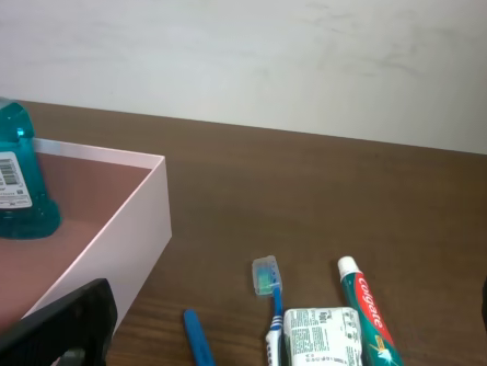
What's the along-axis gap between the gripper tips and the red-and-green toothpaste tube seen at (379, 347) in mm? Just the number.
105
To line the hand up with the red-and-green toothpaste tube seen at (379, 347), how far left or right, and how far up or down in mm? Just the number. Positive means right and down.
67, 151
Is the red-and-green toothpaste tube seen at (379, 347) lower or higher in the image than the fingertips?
lower
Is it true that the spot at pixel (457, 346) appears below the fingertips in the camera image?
yes
